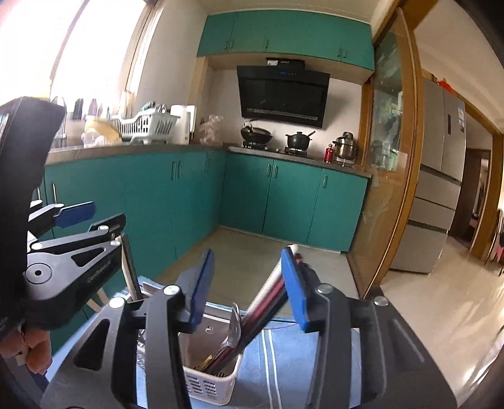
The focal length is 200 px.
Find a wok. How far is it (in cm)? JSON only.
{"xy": [256, 134], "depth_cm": 172.9}
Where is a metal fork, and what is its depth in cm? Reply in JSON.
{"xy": [234, 324], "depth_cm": 15.1}
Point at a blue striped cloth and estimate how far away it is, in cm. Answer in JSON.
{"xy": [283, 362], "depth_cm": 25.0}
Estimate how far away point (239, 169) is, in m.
1.697
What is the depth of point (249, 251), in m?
1.558
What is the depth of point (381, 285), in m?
1.191
